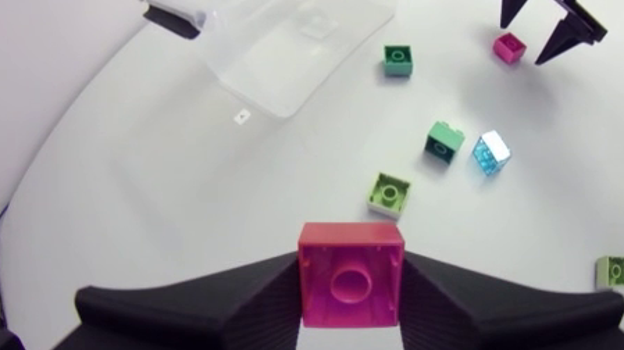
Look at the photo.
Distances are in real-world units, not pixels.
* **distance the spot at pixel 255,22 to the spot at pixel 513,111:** 28.7 centimeters
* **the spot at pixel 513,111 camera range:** 29.8 centimeters
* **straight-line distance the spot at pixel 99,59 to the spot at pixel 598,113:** 83.0 centimeters
